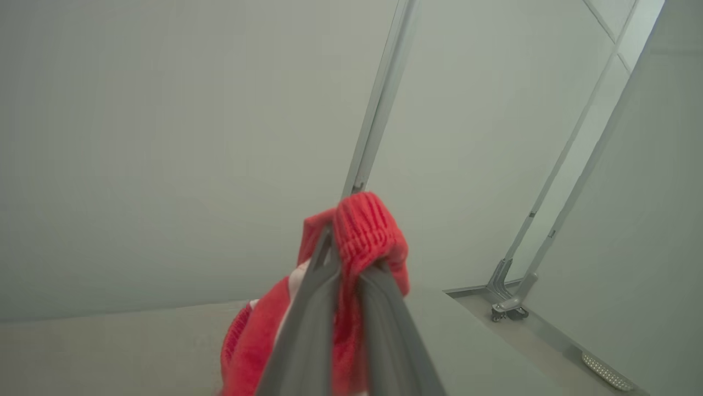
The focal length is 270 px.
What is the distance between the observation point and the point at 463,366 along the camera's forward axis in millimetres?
384

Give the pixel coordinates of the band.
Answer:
[365, 231]

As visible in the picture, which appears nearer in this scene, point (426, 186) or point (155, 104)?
point (155, 104)

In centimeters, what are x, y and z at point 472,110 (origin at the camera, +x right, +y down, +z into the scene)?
(35.8, -29.5, 78.7)

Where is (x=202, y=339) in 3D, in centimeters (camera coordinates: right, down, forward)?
(-16.9, 14.7, 30.5)

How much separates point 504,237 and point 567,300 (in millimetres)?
342

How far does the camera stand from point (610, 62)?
41.07 inches

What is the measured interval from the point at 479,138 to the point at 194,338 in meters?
0.892

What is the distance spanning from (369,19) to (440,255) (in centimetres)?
80.9

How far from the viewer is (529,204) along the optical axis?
3.964ft

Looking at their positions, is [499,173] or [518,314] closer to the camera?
[499,173]

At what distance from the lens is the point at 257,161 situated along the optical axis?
0.554 m

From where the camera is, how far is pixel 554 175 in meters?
1.200

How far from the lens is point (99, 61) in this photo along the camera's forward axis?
37.4 centimetres

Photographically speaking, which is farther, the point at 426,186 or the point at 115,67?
the point at 426,186

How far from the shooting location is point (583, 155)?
3.830ft

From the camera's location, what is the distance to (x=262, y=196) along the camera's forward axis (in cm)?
59.0

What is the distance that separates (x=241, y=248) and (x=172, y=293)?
0.171 metres
